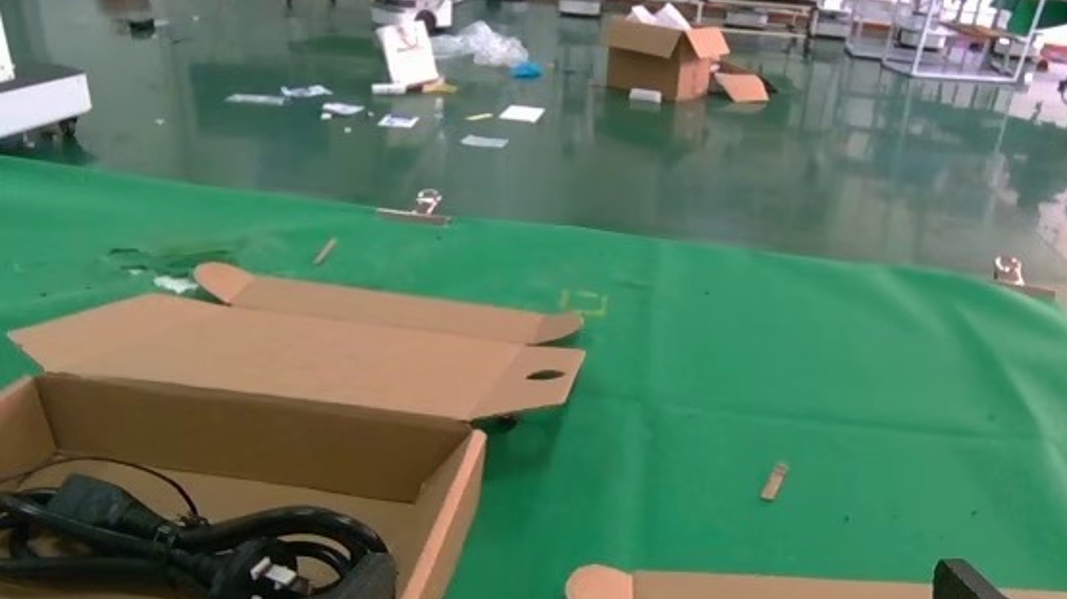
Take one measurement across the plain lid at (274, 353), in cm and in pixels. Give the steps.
Actual size ≈ 32.2 cm
Edges: (36, 325), (570, 388)
Size in the image = √((570 − 36)² + (388 − 325)²) = 538 px
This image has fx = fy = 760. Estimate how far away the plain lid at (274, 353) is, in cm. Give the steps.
Depth = focal length × actual size / size in the image = 760 × 32.2 / 538 = 45.5 cm
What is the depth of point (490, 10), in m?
5.704
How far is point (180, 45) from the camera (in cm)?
434.2
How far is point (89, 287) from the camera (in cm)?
57.1
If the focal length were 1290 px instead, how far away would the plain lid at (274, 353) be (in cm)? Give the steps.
Depth = focal length × actual size / size in the image = 1290 × 32.2 / 538 = 77.2 cm
